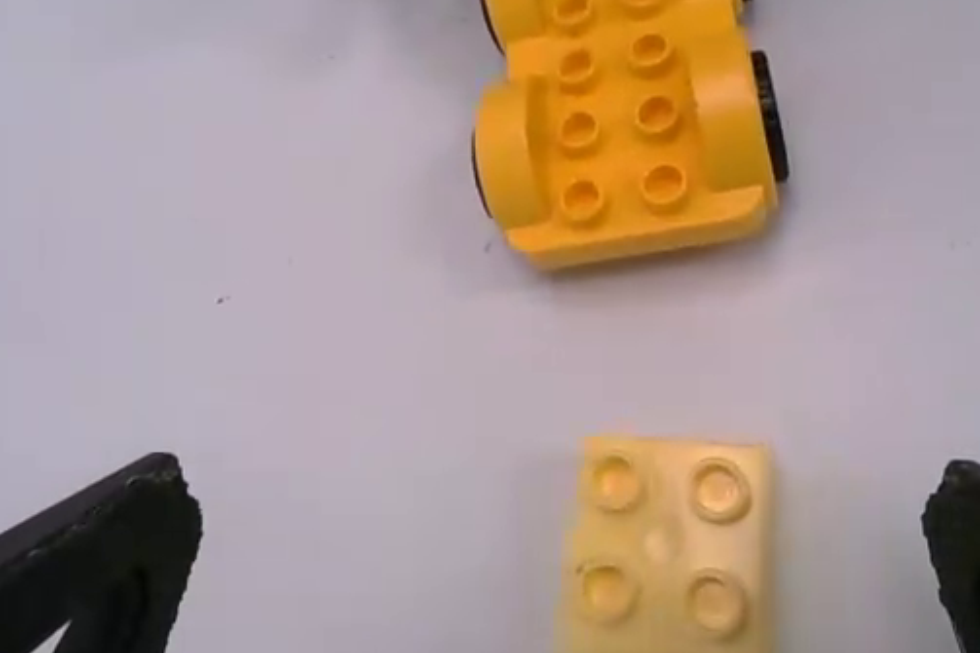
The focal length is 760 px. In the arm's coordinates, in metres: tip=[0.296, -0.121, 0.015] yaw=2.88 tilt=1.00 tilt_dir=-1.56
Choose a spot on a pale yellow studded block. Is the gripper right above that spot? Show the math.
Pale yellow studded block: pixel (665, 591)
Spot straight below the gripper: (636, 527)
Error right in the picture ≈ 0.005 m
Error up in the picture ≈ -0.009 m
Picture right, in the arm's axes = (cos(yaw), sin(yaw)) = (cos(2.88), sin(2.88)) = (-0.966, 0.259)
Picture up, in the arm's axes = (-sin(yaw), cos(yaw)) = (-0.259, -0.966)
Move = error right · picture right + error up · picture up = 0.005 · (-0.966, 0.259) + (-0.009) · (-0.259, -0.966) = (-0.002, 0.010) m
Target = tip + move = (0.296, -0.121) + (-0.002, 0.010) = (0.294, -0.111) m
Distance to move = √((-0.002)² + 0.010²) = 0.010 m
Lined up (within 0.02 m)? 0.010 < 0.02, so yes
